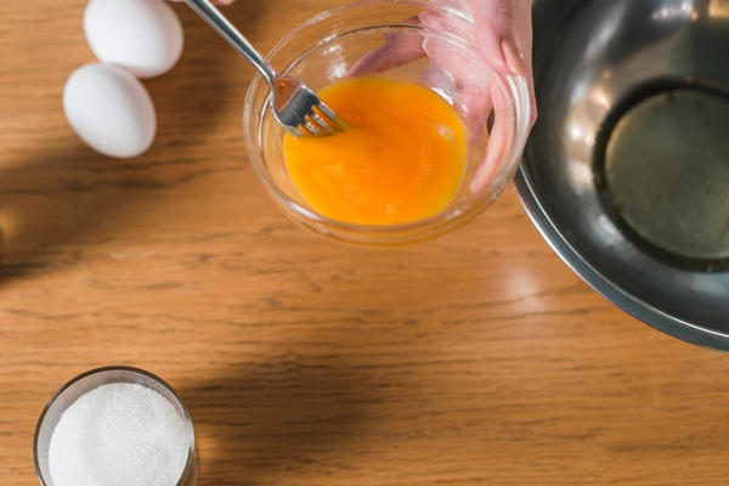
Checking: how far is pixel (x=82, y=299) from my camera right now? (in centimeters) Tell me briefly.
From where the picture was taken, pixel (x=82, y=299) is about 58.9 centimeters away.

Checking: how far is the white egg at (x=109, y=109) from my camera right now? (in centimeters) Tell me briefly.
From where the picture was taken, the white egg at (x=109, y=109) is about 58.9 centimeters away.

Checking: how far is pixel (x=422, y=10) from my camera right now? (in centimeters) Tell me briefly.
From where the picture was taken, pixel (x=422, y=10) is about 57.8 centimeters away.

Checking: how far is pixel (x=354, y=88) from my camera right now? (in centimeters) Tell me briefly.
From where the picture was taken, pixel (x=354, y=88) is about 56.8 centimeters away.

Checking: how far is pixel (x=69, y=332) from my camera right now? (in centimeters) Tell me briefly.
From where the picture was taken, pixel (x=69, y=332) is about 58.3 centimeters away.

